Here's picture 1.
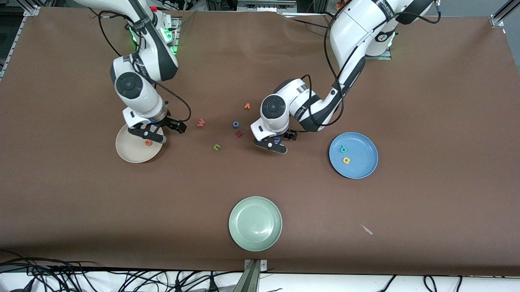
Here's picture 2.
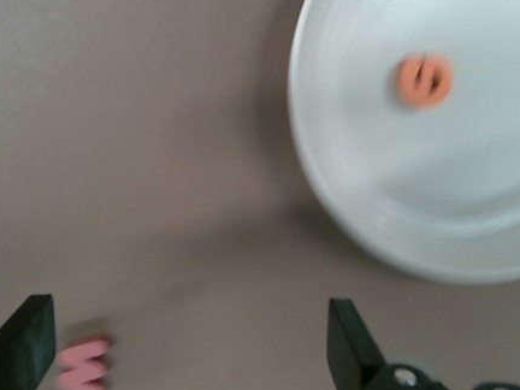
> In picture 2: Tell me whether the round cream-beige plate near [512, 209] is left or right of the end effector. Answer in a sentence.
To center on the round cream-beige plate near [512, 209], the arm must translate right.
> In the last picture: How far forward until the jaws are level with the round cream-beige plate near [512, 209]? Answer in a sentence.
The gripper's remaining advance to be level with the round cream-beige plate near [512, 209] is 3.2 in.
